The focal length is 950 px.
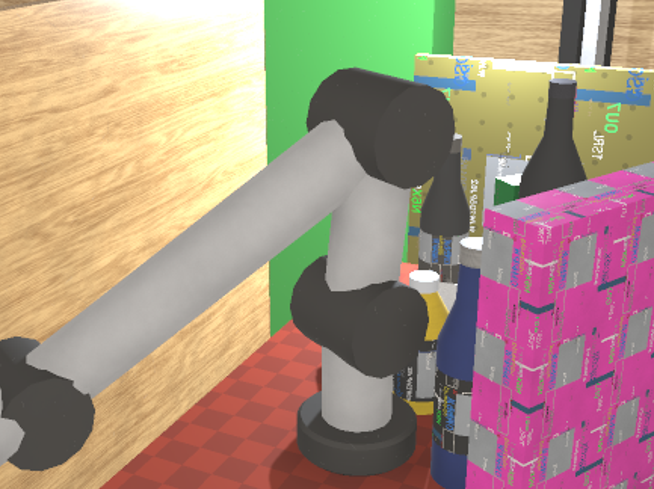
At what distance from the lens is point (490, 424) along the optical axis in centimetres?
74.4

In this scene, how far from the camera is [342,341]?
2.737ft

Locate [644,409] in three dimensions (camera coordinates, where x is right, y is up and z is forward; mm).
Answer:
(265, -139, 809)

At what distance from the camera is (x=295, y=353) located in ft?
3.633

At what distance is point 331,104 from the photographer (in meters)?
0.814

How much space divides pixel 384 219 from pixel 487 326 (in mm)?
148

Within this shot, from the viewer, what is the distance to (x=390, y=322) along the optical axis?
0.842 metres

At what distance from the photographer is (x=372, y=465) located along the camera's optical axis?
2.877 feet

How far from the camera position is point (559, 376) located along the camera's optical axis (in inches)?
28.26

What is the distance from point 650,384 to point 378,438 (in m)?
0.243

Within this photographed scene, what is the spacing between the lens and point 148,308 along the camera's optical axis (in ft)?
2.641

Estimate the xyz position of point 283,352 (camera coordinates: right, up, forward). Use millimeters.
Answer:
(-52, -127, 1111)

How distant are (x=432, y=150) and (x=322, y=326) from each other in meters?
0.186
